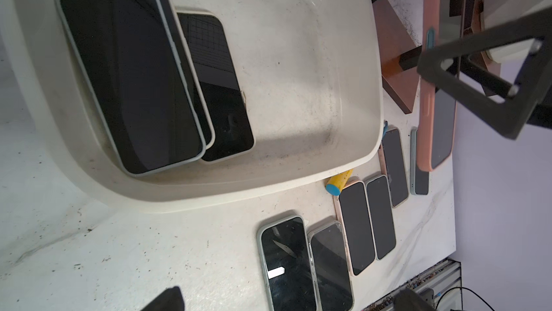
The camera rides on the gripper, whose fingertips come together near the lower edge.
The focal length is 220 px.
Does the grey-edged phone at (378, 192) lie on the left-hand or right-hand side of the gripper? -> right
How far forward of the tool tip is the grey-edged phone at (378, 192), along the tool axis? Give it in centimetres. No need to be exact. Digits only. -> 31
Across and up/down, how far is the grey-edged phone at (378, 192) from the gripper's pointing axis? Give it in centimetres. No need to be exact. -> right 17, down 14
